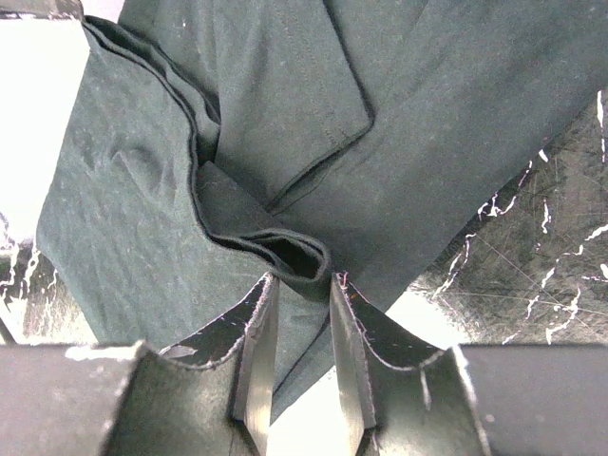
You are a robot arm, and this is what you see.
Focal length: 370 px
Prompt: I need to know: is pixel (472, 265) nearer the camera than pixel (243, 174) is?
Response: yes

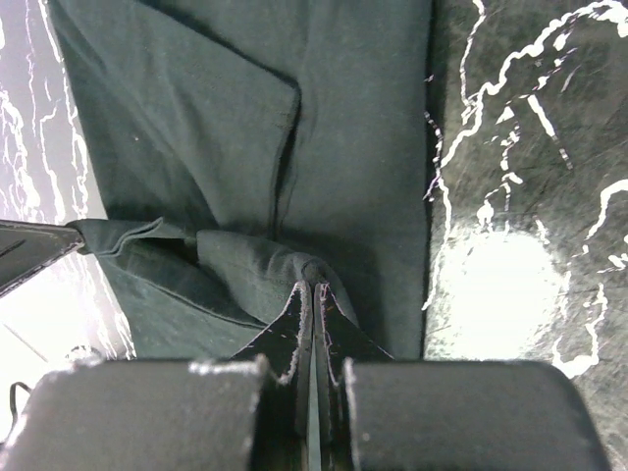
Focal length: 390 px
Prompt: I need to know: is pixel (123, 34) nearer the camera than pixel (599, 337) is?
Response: no

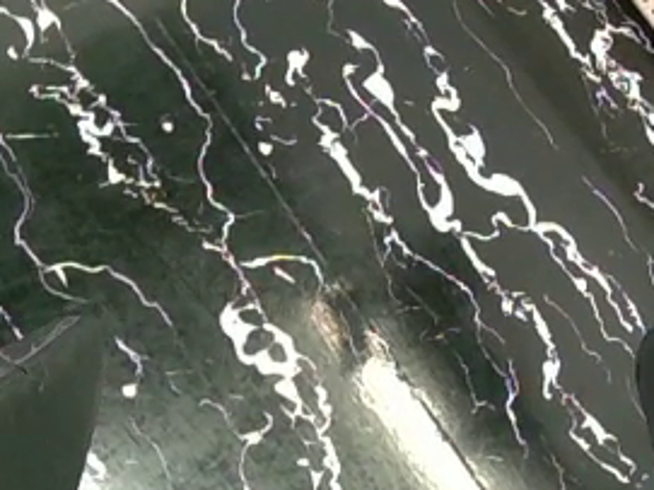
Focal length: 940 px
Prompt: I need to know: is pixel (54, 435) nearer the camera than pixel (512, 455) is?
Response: yes

